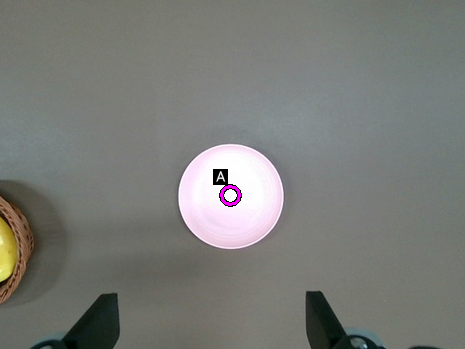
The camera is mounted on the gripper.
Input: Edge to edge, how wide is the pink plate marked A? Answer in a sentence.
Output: The pink plate marked A has a width of 19.9 cm.
